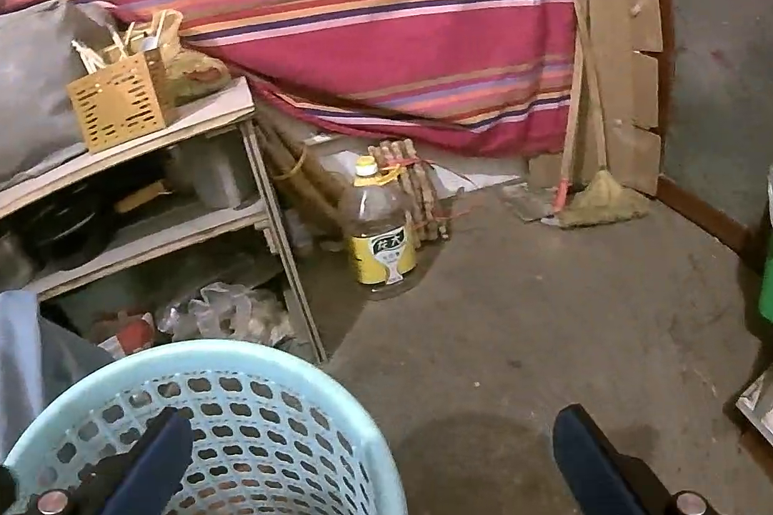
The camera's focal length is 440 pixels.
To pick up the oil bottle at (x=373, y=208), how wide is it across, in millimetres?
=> 149 millimetres.
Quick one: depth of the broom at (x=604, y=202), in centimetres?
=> 119.5 centimetres.
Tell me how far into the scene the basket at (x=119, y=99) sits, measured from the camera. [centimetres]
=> 57.5 centimetres.
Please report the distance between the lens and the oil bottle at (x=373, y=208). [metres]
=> 0.993 metres.
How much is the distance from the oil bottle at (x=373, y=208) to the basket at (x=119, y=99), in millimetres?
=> 596 millimetres.
